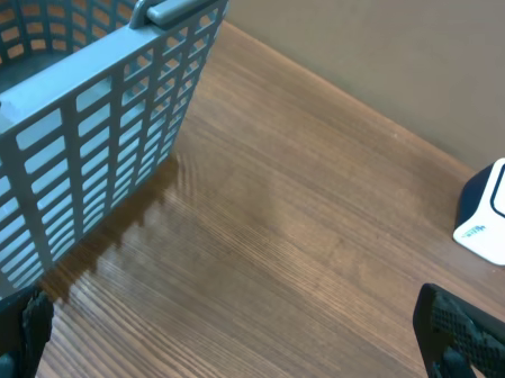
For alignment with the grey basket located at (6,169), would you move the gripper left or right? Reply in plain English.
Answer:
Should be left.
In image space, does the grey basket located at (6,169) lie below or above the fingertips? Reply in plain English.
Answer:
In the 2D image, the grey basket located at (6,169) is above the fingertips.
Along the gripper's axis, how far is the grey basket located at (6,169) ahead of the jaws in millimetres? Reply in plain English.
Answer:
About 89mm.
